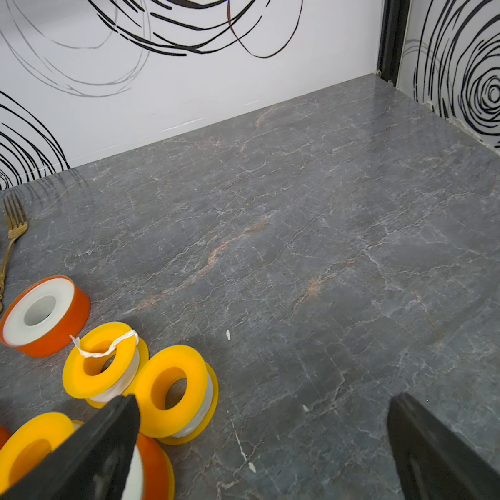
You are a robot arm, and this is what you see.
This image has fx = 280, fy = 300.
Sideways and up-down adjustment to point the claw at the yellow spool at column 177, row 424?
1. right by 5.6 centimetres; down by 8.9 centimetres 2. right by 5.6 centimetres; up by 8.9 centimetres 3. left by 5.6 centimetres; up by 8.9 centimetres 4. left by 5.6 centimetres; down by 8.9 centimetres

4. left by 5.6 centimetres; down by 8.9 centimetres

Sideways distance, fingertips to the orange spool at column 46, row 315?
1. left by 22.0 centimetres 2. right by 22.0 centimetres

1. left by 22.0 centimetres

What advance is still needed to bring the fingertips level with the yellow spool at column 177, row 424?
1. 5.2 centimetres 2. 2.7 centimetres

1. 5.2 centimetres

Tell me how much farther the gripper must advance to line up with the orange spool at column 46, row 315.
1. 9.0 centimetres 2. 28.7 centimetres 3. 16.1 centimetres

3. 16.1 centimetres

